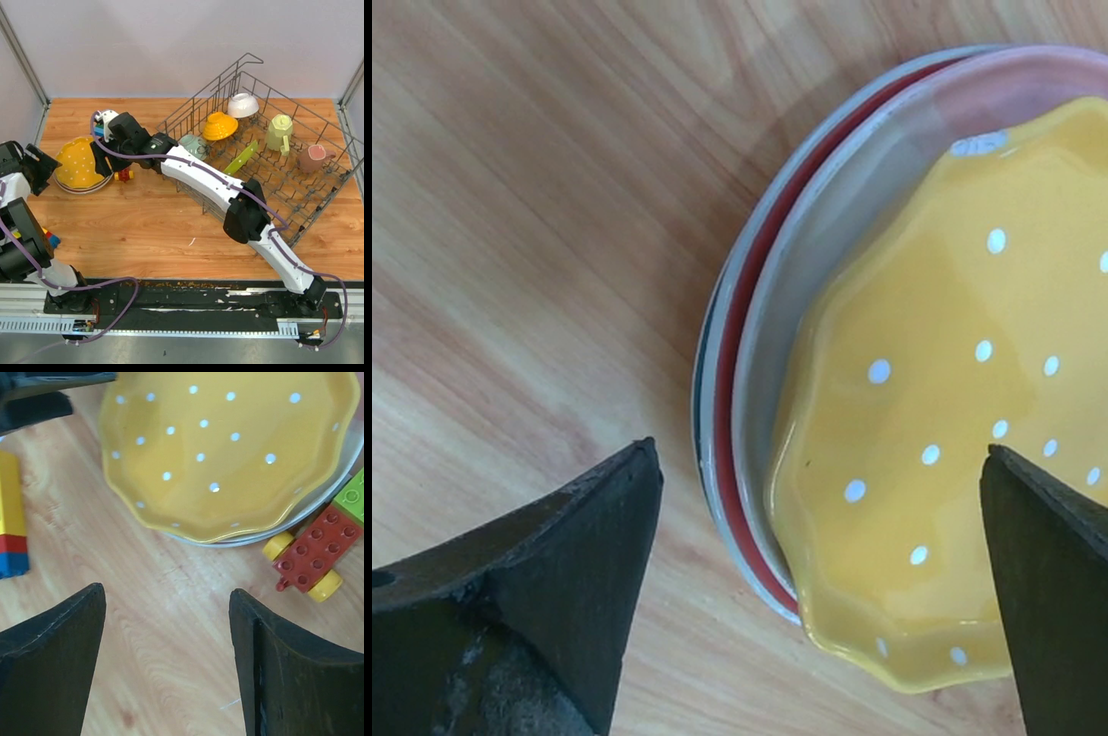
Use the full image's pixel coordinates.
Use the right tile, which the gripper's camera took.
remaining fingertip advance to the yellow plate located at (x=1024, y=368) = 58 mm
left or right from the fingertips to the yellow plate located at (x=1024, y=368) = right
